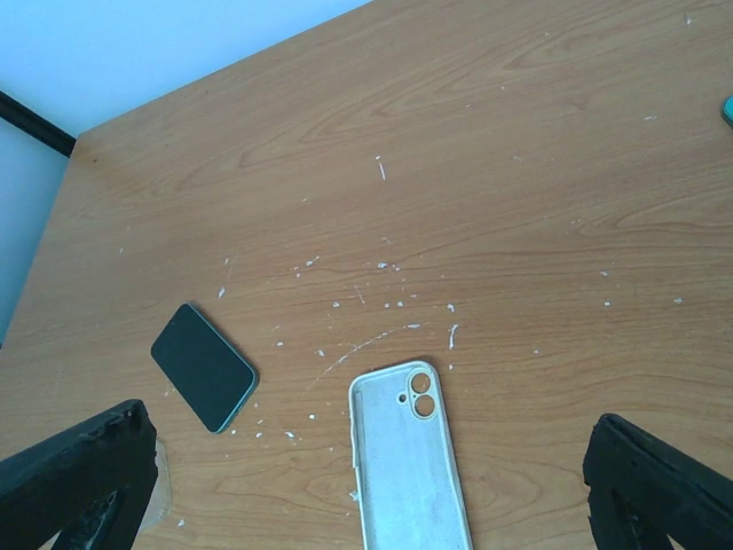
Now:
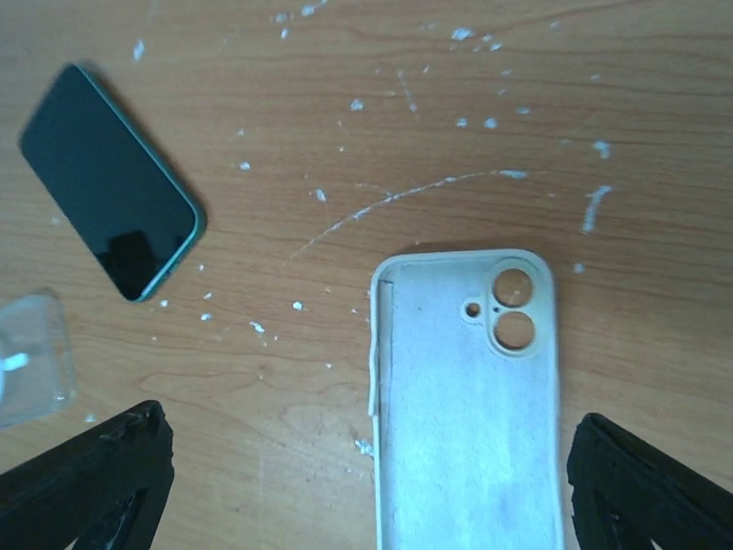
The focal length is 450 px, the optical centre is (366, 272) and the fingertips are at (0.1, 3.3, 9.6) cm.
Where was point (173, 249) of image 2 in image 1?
[240, 396]
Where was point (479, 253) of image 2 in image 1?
[401, 366]
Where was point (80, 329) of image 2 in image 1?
[179, 460]
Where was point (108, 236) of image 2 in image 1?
[201, 396]
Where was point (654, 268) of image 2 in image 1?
[484, 360]
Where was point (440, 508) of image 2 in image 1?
[400, 522]
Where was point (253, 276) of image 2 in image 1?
[286, 404]
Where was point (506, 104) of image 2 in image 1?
[406, 294]
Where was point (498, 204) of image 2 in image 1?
[408, 342]
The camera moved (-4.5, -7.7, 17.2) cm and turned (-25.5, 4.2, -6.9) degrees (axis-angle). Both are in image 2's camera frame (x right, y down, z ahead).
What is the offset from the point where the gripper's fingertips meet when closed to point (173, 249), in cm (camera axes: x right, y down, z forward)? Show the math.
In image 1: (240, 396)
Lens distortion: small
With the camera's turn undone = (240, 396) rotated by (25.5, -4.2, 6.9) degrees = (203, 174)
Disparity in y = 174 − 249 = -75 px
Pixels from centre = 174 − 272 = -98 px
Depth = (focal length × move down − pixels from centre × move ahead) ÷ disparity = (450 × (-7.7) − (-98) × 17.2) ÷ (-75) = (-3465 − (-1685.6)) ÷ (-75) = -1779.4 ÷ (-75) = 23.7 cm
Right of the camera = (x − centre x) × depth ÷ focal length = (173 − 366) × 23.7 ÷ 450 = -10.2 cm
Down from the camera = (y − centre y) × depth ÷ focal length = (249 − 272) × 23.7 ÷ 450 = -1.2 cm
Offset = (right, down, depth) − fingertips = (-10.2, -1.2, 23.7) − (0.1, 3.3, 9.6) = (-10.3, -4.5, 14.1) cm
Would closing now pinch that exact spot? no
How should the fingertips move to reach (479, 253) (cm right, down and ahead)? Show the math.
In image 1: (401, 366)
Lens distortion: small
With the camera's turn undone = (401, 366) rotated by (25.5, -4.2, 6.9) degrees = (368, 164)
Disparity in x = 368 − 479 = -111 px
Pixels from centre = 368 − 366 = 2 px
Depth = (focal length × move right − pixels from centre × move ahead) ÷ disparity = (450 × (-4.5) − 2 × 17.2) ÷ (-111) = (-2025 − 34.4) ÷ (-111) = -2059.4 ÷ (-111) = 18.6 cm
Right of the camera = (x − centre x) × depth ÷ focal length = (479 − 366) × 18.6 ÷ 450 = 4.7 cm
Down from the camera = (y − centre y) × depth ÷ focal length = (253 − 272) × 18.6 ÷ 450 = -0.8 cm
Offset = (right, down, depth) − fingertips = (4.7, -0.8, 18.6) − (0.1, 3.3, 9.6) = (4.6, -4.1, 9.0) cm
Would closing now pinch that exact spot? no
